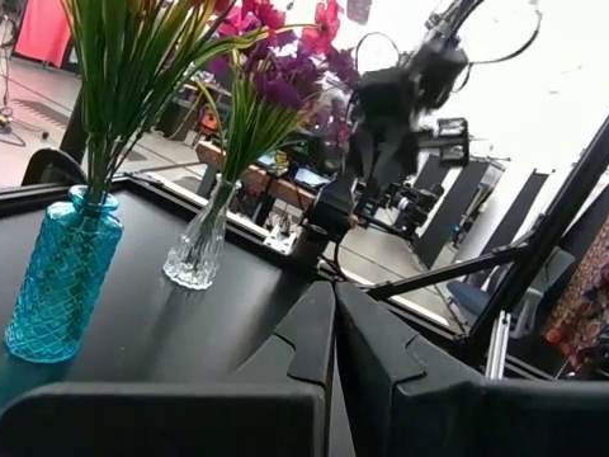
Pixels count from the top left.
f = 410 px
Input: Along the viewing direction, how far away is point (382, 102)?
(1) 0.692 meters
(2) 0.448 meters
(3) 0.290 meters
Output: 2
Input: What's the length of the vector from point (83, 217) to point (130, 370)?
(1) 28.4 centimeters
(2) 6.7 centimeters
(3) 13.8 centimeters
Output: 3
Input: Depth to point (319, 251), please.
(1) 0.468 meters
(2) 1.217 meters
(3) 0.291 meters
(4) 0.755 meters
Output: 4
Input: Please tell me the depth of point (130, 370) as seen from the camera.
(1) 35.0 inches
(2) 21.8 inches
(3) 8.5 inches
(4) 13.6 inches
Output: 4
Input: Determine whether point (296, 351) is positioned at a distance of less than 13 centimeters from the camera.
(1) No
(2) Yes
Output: 2
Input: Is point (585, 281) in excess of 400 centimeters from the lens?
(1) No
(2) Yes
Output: 1
